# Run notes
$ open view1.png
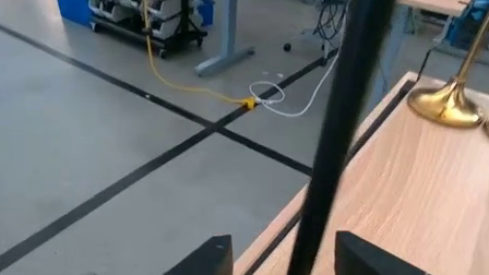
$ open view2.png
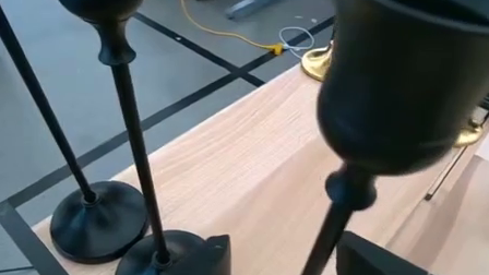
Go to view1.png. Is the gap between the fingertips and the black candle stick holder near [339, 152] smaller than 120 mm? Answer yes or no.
Yes.

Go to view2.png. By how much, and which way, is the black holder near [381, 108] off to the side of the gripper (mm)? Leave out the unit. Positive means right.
12

